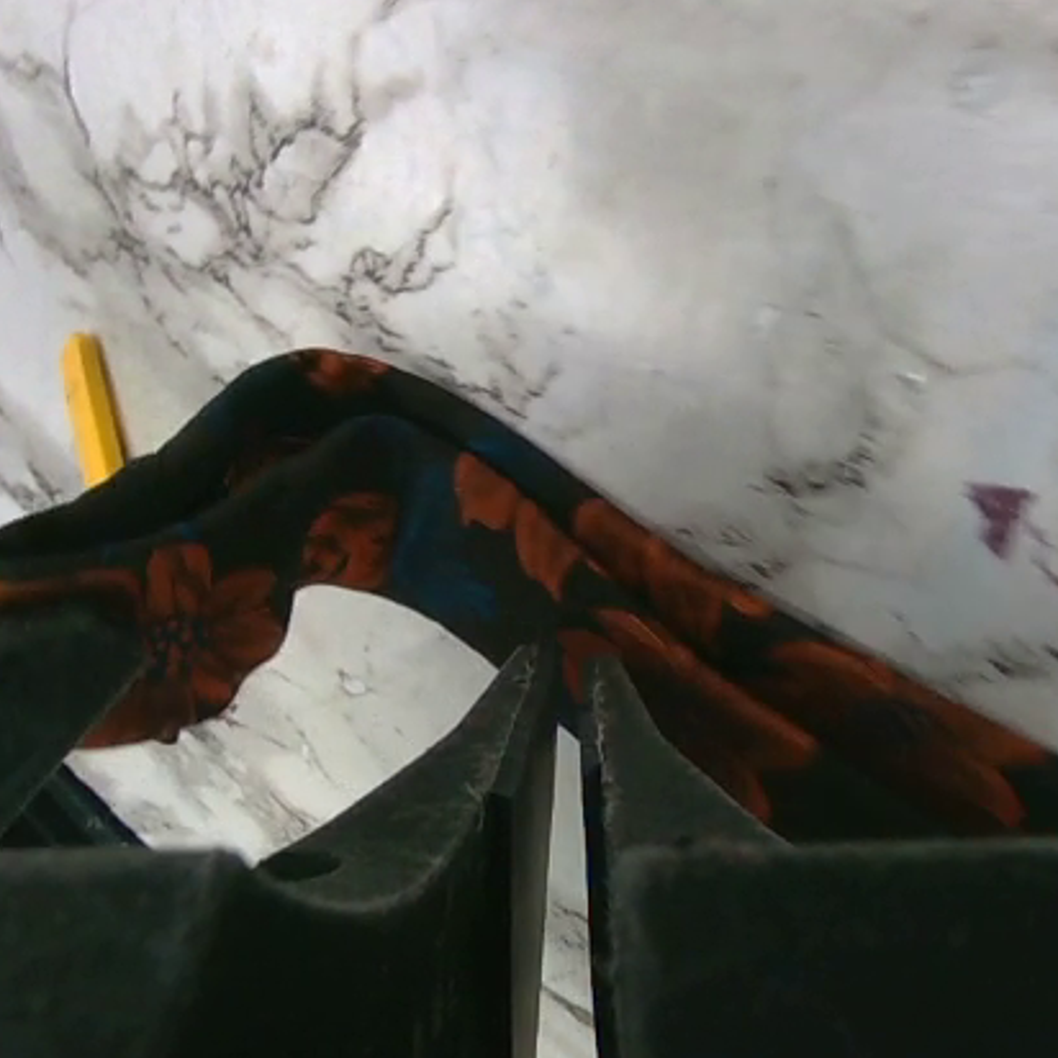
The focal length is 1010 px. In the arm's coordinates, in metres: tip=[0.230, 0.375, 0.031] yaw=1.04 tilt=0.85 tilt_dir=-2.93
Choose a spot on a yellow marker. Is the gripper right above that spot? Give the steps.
Yellow marker: at (88, 386)
Where the gripper would land: (638, 642)
Error right in the picture ≈ -0.154 m
Error up in the picture ≈ 0.034 m
Picture right, in the arm's axes = (cos(yaw), sin(yaw)) = (cos(1.04), sin(1.04)) = (0.506, 0.862)
Picture up, in the arm's axes = (-sin(yaw), cos(yaw)) = (-0.862, 0.506)
Move = error right * picture right + error up * picture up = -0.154 * (0.506, 0.862) + 0.034 * (-0.862, 0.506) = (-0.107, -0.116) m
Goal = tip + move = (0.230, 0.375) + (-0.107, -0.116) = (0.123, 0.259) m
Distance to move = sqrt((-0.107)^2 + (-0.116)^2) = 0.158 m
Lined up (within 0.02 m)? 0.158 >= 0.02, so no
